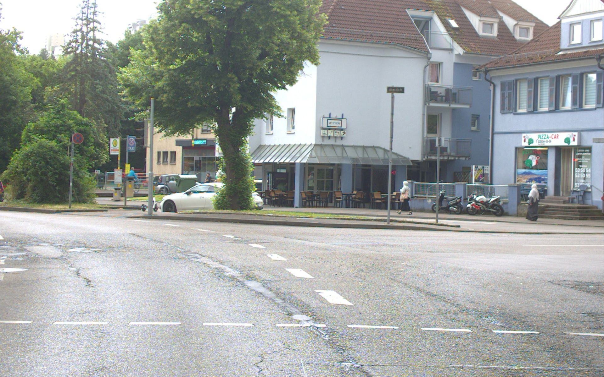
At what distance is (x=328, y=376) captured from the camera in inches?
316

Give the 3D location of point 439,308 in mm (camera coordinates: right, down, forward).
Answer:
(1616, 1419, 12464)

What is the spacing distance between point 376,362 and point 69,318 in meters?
3.66

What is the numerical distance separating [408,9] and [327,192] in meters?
11.8

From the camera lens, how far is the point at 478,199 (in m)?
48.6

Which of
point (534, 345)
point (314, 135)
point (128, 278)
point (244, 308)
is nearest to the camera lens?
point (534, 345)

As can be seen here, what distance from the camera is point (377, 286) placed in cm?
1457

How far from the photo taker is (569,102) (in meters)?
50.4

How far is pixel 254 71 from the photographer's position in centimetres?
3748

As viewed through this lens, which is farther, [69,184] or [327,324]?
[69,184]

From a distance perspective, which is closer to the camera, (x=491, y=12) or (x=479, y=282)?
(x=479, y=282)

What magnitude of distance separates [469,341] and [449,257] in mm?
10974

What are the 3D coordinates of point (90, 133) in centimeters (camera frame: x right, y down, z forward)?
(-788, -193, 4050)

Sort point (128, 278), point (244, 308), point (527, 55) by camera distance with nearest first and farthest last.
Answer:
point (244, 308)
point (128, 278)
point (527, 55)

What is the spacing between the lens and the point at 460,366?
868 centimetres

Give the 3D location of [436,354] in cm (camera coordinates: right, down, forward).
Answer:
(115, 143, 913)

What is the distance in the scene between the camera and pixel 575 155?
1985 inches

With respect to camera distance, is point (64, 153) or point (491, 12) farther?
point (491, 12)

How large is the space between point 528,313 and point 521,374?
13.1 feet

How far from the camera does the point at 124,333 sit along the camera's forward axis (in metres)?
9.86

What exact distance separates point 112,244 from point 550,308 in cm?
1073

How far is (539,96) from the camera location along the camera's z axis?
5200cm

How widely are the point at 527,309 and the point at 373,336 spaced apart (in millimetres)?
3316
